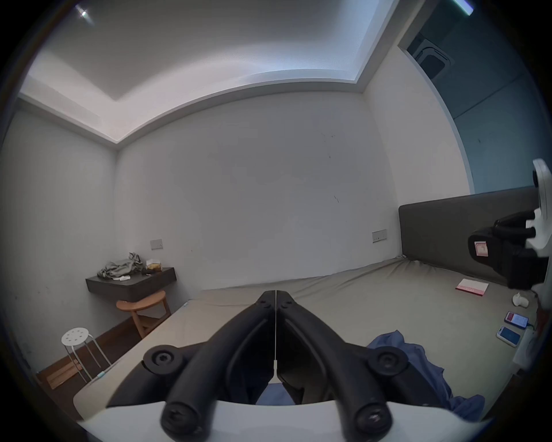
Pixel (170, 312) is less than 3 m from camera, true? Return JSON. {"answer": true}
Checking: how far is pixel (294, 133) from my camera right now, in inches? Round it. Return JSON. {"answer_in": 54}
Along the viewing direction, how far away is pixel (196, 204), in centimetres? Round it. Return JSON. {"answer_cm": 138}
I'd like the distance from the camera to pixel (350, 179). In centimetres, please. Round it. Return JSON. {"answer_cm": 137}
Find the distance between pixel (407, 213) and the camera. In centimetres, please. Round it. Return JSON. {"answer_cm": 118}
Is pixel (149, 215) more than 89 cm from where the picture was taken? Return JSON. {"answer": true}
